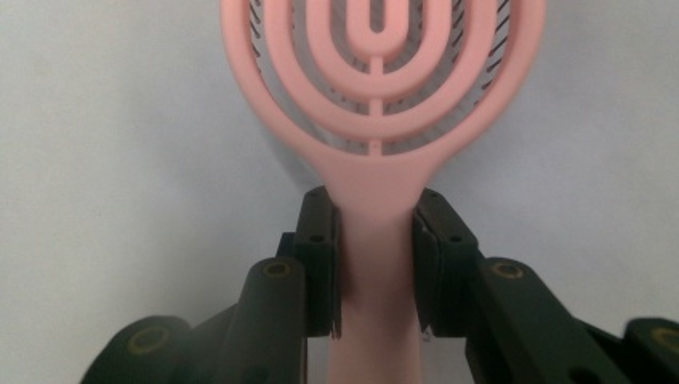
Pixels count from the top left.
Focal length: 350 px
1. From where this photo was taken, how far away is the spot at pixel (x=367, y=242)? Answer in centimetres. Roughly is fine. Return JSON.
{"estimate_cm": 8}
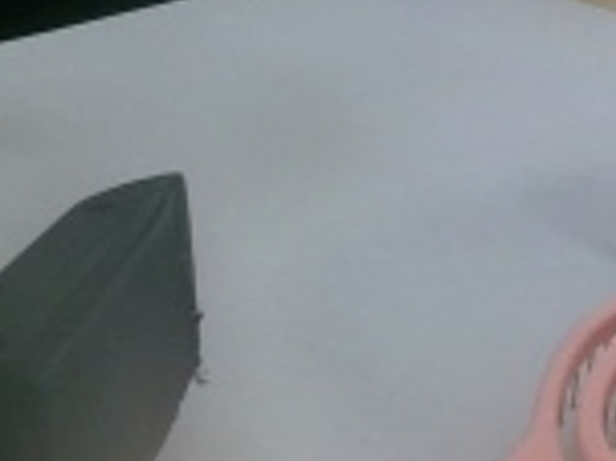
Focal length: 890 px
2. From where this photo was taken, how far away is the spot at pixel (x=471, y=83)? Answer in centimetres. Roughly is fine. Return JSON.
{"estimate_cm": 41}
